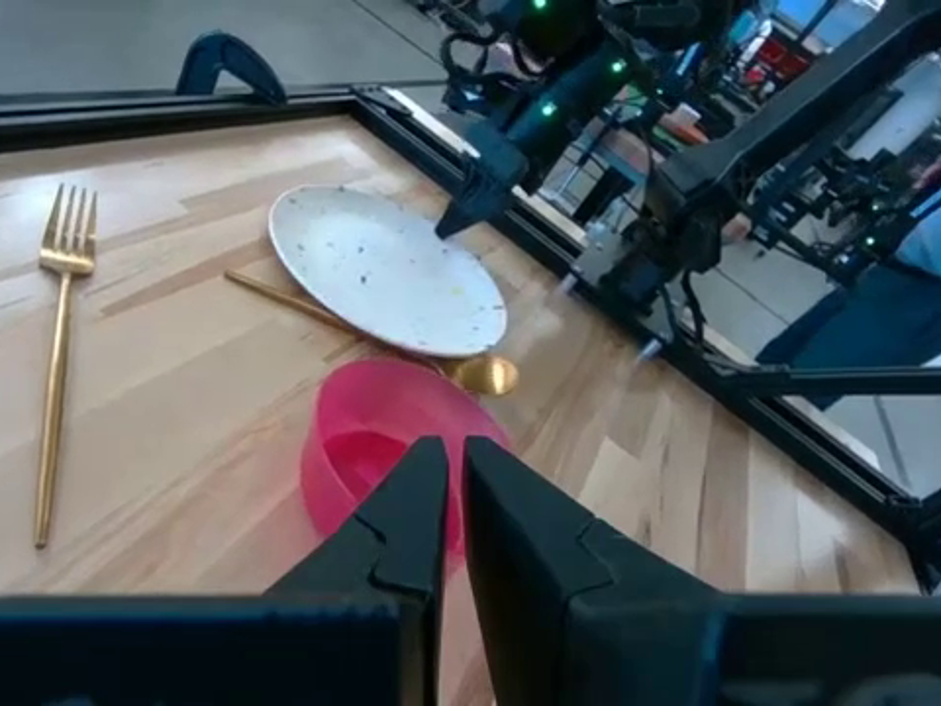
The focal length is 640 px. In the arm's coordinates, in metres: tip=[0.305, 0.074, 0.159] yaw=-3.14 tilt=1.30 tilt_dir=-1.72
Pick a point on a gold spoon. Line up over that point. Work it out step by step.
Gold spoon: pixel (483, 373)
Going straight down, the gripper lands: below the picture
Offset right in the picture ≈ 0.132 m
Offset up in the picture ≈ 0.278 m
Picture right, in the arm's axes = (cos(yaw), sin(yaw)) = (cos(-3.14), sin(-3.14)) = (-1.000, -0.002)
Picture up, in the arm's axes = (-sin(yaw), cos(yaw)) = (0.002, -1.000)
Move = offset right × picture right + offset up × picture up = 0.132 × (-1.000, -0.002) + 0.278 × (0.002, -1.000) = (-0.131, -0.278) m
Target = tip + move = (0.305, 0.074) + (-0.131, -0.278) = (0.174, -0.204) m
Distance to move = √((-0.131)² + (-0.278)²) = 0.307 m
Already lined up (within 0.02 m)? 0.307 ≥ 0.02, so no
